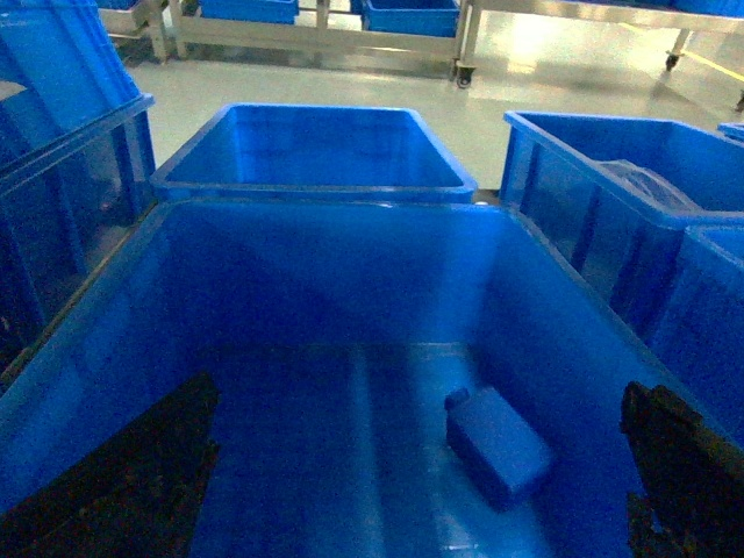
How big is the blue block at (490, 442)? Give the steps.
Real size ≈ 8.2 cm
Edge pixels: (456, 404), (534, 490)
Apparent size = √((534 - 456)² + (490 - 404)²) = 116 px
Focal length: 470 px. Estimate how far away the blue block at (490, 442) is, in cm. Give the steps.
Distance = focal length × real size / apparent size = 470 × 8.2 / 116 = 33.2 cm
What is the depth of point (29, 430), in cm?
19.8
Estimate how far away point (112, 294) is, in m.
0.28
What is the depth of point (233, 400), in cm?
41.5
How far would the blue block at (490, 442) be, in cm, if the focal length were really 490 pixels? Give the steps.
Distance = focal length × real size / apparent size = 490 × 8.2 / 116 = 34.6 cm
